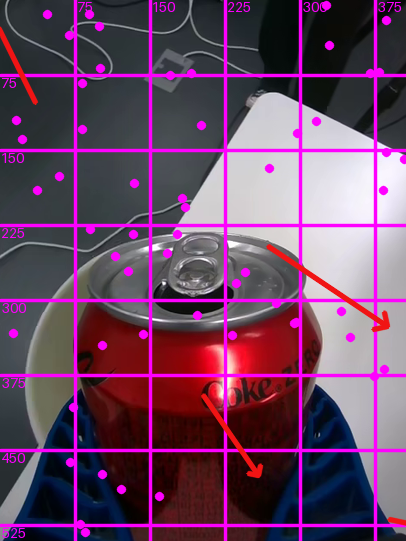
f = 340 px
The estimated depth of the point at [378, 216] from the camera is 59.0 centimetres.
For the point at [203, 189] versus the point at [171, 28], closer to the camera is the point at [203, 189].
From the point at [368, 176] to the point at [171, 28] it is 157.5 centimetres.
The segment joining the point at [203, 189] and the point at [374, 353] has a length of 38.0 centimetres.
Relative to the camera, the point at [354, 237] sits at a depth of 57.4 centimetres.
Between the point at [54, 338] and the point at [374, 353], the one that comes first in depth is the point at [54, 338].
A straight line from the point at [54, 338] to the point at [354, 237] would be 49.7 centimetres long.
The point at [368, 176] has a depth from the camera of 61.5 centimetres.
